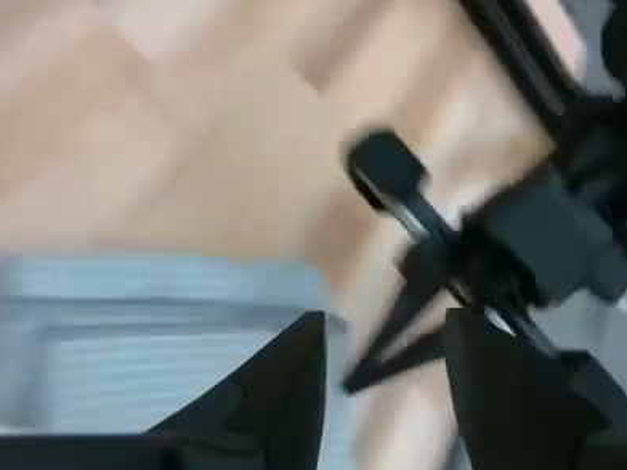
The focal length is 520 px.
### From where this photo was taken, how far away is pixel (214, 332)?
11.1 inches.

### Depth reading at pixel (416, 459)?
14.0 inches.

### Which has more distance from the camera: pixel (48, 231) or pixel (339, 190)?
Pixel (339, 190).

